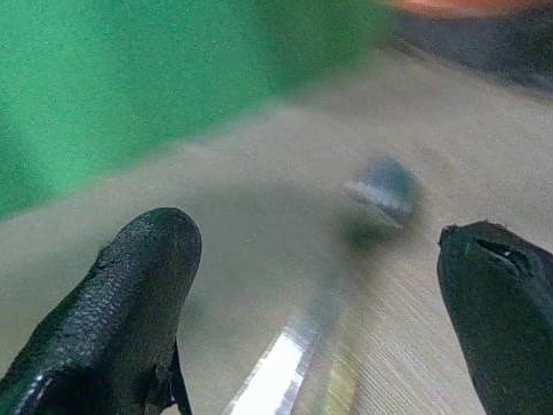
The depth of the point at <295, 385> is 22.8 cm.
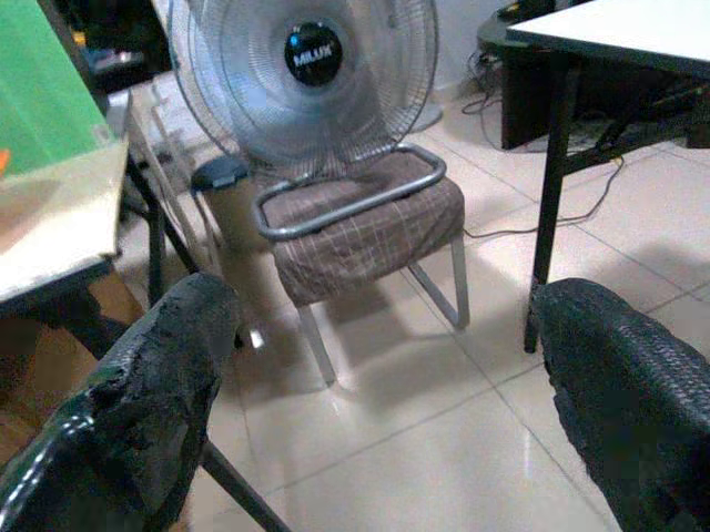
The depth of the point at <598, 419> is 7.7 cm.
